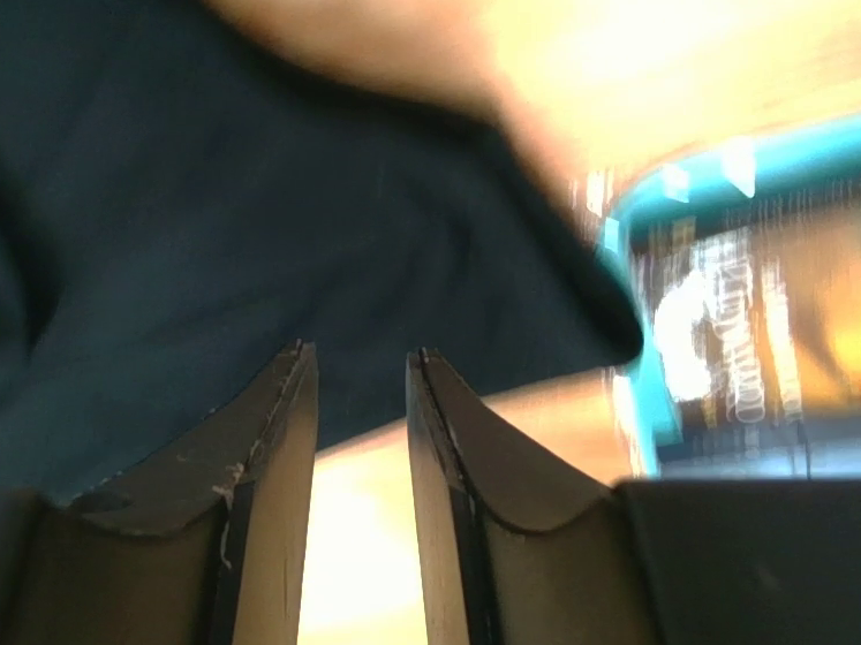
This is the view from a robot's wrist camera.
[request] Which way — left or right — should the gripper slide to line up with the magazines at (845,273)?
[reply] right
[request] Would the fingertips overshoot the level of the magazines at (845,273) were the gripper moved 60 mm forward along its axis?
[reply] Yes.
